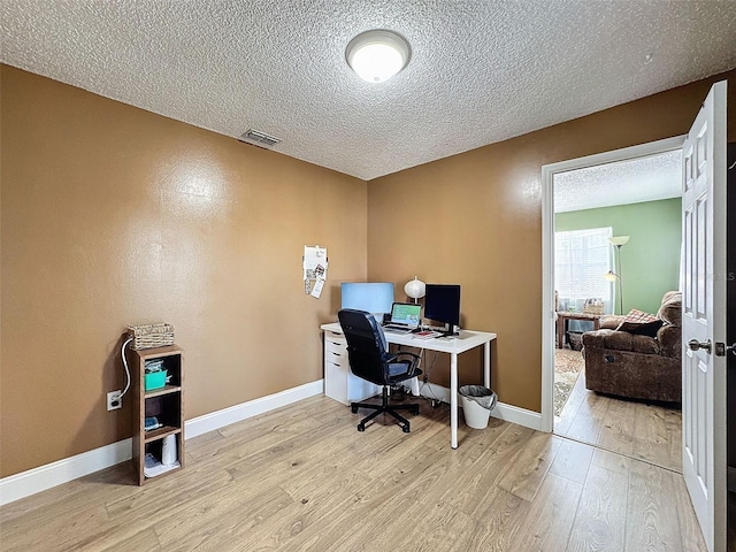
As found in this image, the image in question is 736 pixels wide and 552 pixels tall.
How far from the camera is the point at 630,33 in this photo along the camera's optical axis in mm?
1579

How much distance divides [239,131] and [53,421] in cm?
235

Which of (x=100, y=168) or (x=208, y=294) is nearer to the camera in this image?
(x=100, y=168)

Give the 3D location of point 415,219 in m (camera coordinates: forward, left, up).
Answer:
(3.46, -0.52, 0.62)

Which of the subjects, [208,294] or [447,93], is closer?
[447,93]

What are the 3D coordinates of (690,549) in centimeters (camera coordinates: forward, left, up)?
(146, -148, -125)

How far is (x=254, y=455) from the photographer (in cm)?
226

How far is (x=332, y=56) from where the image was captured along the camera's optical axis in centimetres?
173

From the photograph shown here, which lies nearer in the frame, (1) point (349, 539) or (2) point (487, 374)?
(1) point (349, 539)

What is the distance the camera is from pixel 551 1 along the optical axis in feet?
4.58

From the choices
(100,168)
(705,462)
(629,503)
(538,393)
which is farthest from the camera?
(538,393)

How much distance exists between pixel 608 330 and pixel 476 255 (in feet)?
5.95

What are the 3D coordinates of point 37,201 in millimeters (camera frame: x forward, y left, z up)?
(1897, 1973, 443)

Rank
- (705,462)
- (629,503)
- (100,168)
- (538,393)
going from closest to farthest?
(705,462) → (629,503) → (100,168) → (538,393)

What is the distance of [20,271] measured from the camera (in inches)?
72.5

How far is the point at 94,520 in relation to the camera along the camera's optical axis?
5.47 feet

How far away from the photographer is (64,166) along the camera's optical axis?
1.99 m

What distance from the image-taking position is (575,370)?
4.22m

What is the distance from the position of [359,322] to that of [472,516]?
1.36 m

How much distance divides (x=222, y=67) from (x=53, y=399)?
224cm

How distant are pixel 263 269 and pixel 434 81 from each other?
2062mm

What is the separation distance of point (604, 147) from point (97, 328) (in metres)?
3.73

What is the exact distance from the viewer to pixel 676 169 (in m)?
3.69
